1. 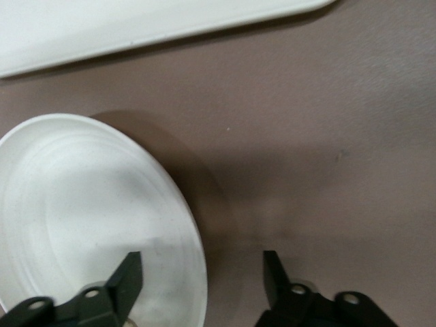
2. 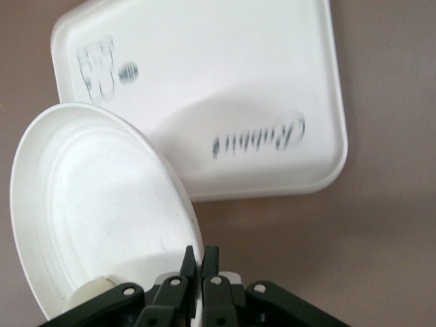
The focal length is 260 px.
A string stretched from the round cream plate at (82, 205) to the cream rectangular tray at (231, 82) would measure 16 centimetres.
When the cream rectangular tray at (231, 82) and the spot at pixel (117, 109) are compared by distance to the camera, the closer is the cream rectangular tray at (231, 82).
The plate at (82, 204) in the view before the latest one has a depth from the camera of 20 centimetres.
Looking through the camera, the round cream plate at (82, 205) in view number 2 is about 20 centimetres away.
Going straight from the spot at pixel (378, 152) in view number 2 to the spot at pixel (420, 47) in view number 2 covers 7 centimetres.
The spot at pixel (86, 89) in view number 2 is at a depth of 31 centimetres.
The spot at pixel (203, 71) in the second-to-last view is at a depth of 16 centimetres.
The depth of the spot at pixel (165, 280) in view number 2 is 12 centimetres.
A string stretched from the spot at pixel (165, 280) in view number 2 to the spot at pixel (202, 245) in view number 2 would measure 3 centimetres.
